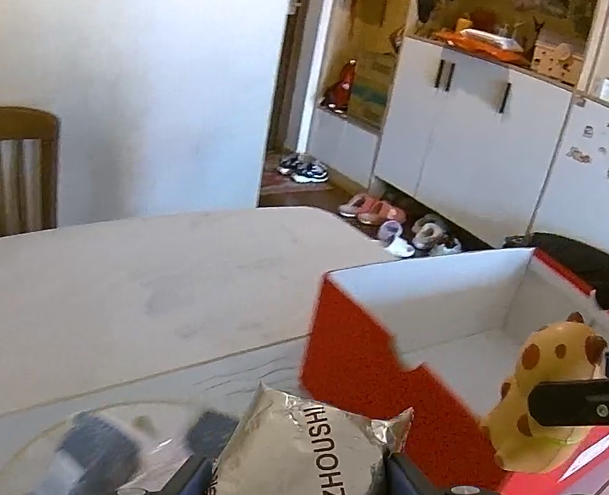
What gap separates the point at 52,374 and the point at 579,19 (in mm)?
2545

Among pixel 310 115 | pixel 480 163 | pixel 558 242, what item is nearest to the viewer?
pixel 558 242

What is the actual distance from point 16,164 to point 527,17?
2321 mm

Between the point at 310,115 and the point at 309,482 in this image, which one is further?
the point at 310,115

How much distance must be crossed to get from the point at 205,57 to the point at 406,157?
1594mm

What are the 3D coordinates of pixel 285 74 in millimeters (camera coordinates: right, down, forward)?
(-117, -1105, 3265)

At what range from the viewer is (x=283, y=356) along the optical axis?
48.1cm

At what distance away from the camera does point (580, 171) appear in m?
1.894

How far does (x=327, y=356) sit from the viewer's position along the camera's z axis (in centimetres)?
39.6

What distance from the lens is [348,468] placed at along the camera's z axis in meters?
0.128

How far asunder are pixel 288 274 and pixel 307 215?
18.1cm

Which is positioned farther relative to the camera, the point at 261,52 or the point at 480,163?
the point at 480,163

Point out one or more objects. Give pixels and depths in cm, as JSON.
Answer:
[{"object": "red box", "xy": [374, 378], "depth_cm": 34.8}, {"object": "toy", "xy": [514, 420], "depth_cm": 20.1}, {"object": "silver foil snack bag", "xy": [303, 491], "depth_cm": 12.4}]

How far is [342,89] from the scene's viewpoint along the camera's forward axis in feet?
9.952

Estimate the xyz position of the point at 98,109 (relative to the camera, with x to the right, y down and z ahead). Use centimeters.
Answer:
(-49.1, -34.9, 119.4)

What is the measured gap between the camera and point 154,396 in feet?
1.325

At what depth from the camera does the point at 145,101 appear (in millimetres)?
1254

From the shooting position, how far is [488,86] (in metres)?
2.215
